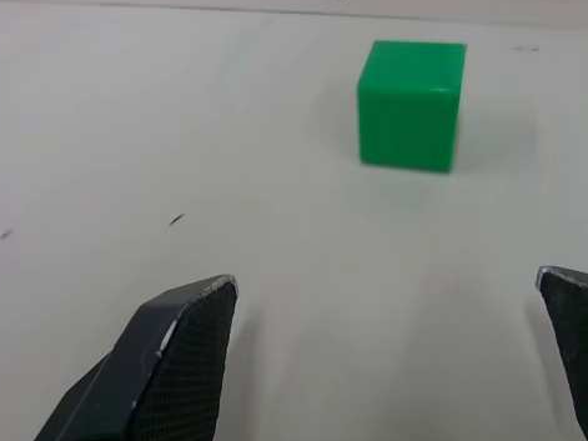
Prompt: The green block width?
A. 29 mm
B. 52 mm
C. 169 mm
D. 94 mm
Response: A

